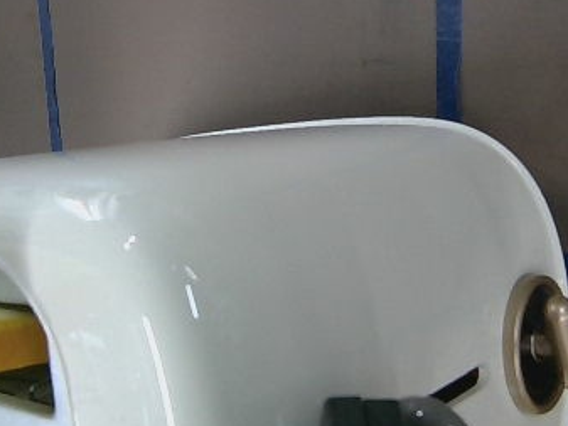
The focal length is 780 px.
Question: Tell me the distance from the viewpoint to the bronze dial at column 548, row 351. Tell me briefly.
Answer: The distance from the camera to the bronze dial at column 548, row 351 is 22.0 centimetres.

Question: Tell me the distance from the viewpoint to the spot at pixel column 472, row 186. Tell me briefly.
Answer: The distance from the camera to the spot at pixel column 472, row 186 is 22.2 centimetres.

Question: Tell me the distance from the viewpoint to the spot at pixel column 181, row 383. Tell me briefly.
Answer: The distance from the camera to the spot at pixel column 181, row 383 is 14.9 centimetres.

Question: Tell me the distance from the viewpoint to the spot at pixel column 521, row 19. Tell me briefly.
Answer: The distance from the camera to the spot at pixel column 521, row 19 is 25.4 centimetres.

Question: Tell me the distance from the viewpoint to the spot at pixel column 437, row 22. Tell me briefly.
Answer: The distance from the camera to the spot at pixel column 437, row 22 is 27.4 centimetres.

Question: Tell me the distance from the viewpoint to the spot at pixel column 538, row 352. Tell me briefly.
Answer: The distance from the camera to the spot at pixel column 538, row 352 is 21.8 centimetres.

